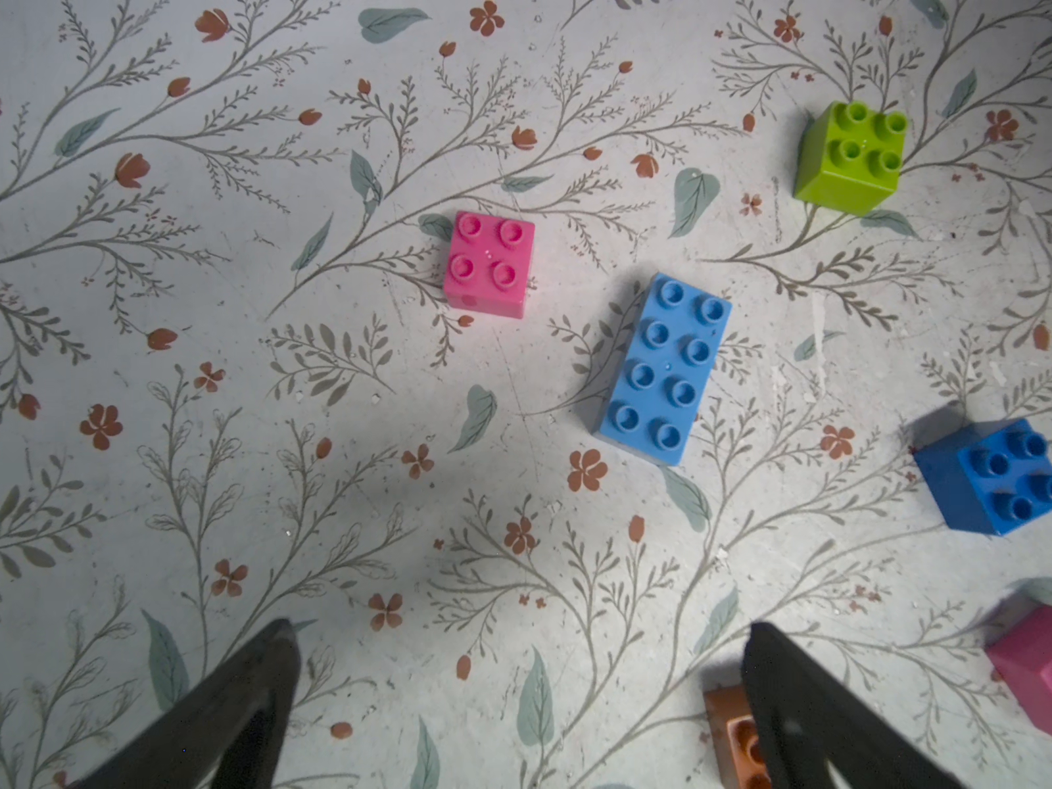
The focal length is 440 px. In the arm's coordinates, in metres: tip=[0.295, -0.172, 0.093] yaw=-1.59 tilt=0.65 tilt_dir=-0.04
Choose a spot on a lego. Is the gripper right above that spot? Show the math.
Lego: pixel (855, 141)
Going straight down, the gripper lands at: (525, 573)
Gap right in the image ≈ 0.131 m
Gap up in the image ≈ 0.158 m
Image right, in the arm's axes = (cos(yaw), sin(yaw)) = (cos(-1.59), sin(-1.59)) = (-0.019, -1.000)
Image up, in the arm's axes = (-sin(yaw), cos(yaw)) = (1.000, -0.019)
Move = gap right × image right + gap up × image up = 0.131 × (-0.019, -1.000) + 0.158 × (1.000, -0.019) = (0.156, -0.134) m
Goal = tip + move = (0.295, -0.172) + (0.156, -0.134) = (0.451, -0.306) m
Length of the move = √(0.156² + (-0.134)²) = 0.206 m
Lined up (within 0.02 m)? 0.206 ≥ 0.02, so no
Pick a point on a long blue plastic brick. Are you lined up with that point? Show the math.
Long blue plastic brick: pixel (657, 390)
Going straight down, the gripper lands at: (525, 573)
Gap right in the image ≈ 0.049 m
Gap up in the image ≈ 0.064 m
Image right, in the arm's axes = (cos(yaw), sin(yaw)) = (cos(-1.59), sin(-1.59)) = (-0.019, -1.000)
Image up, in the arm's axes = (-sin(yaw), cos(yaw)) = (1.000, -0.019)
Move = gap right × image right + gap up × image up = 0.049 × (-0.019, -1.000) + 0.064 × (1.000, -0.019) = (0.063, -0.050) m
Goal = tip + move = (0.295, -0.172) + (0.063, -0.050) = (0.358, -0.222) m
Length of the move = √(0.063² + (-0.050)²) = 0.080 m
Lined up (within 0.02 m)? 0.080 ≥ 0.02, so no
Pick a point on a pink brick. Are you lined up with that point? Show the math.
Pink brick: pixel (491, 248)
Going straight down, the gripper lands at: (525, 573)
Gap right in the image ≈ -0.013 m
Gap up in the image ≈ 0.117 m
Image right, in the arm's axes = (cos(yaw), sin(yaw)) = (cos(-1.59), sin(-1.59)) = (-0.019, -1.000)
Image up, in the arm's axes = (-sin(yaw), cos(yaw)) = (1.000, -0.019)
Move = gap right × image right + gap up × image up = -0.013 × (-0.019, -1.000) + 0.117 × (1.000, -0.019) = (0.117, 0.011) m
Goal = tip + move = (0.295, -0.172) + (0.117, 0.011) = (0.412, -0.161) m
Length of the move = √(0.117² + 0.011²) = 0.118 m
Lined up (within 0.02 m)? 0.118 ≥ 0.02, so no
